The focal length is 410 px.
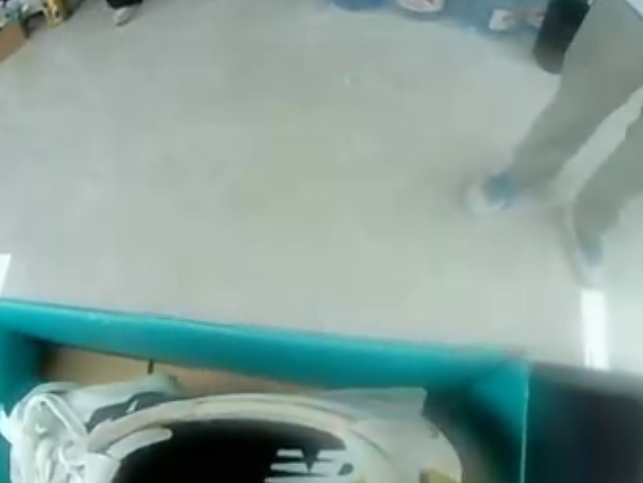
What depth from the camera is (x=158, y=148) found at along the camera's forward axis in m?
1.42

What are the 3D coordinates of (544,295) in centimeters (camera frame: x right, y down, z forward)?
(62.0, 13.5, 102.6)

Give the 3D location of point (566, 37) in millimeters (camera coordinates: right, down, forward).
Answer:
(948, -930, 1374)

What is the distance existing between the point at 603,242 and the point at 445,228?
0.53 m

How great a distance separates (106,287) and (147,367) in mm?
1011

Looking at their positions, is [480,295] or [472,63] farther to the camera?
[472,63]

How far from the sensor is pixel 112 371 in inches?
12.80

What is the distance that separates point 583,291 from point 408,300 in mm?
533

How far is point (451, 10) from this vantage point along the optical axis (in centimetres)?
166.5

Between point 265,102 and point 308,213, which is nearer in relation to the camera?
point 308,213

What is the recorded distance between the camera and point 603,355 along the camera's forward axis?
3.050ft

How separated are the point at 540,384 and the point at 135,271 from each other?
1.18 metres

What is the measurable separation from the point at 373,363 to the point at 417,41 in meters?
1.71

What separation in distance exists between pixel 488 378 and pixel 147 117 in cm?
167.5

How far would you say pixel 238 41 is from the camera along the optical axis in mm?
1709

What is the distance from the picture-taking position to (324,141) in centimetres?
133.5

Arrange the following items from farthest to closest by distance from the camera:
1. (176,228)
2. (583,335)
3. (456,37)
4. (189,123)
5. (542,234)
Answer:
(456,37) → (189,123) → (176,228) → (542,234) → (583,335)

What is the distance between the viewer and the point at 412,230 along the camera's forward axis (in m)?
1.15

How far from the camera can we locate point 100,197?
1.35 meters

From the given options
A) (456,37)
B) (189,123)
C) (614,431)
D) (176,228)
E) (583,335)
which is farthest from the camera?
(456,37)

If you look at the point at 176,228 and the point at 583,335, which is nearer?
the point at 583,335

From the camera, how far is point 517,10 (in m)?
1.51

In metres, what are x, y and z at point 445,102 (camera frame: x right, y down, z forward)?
(0.417, -0.518, 1.388)
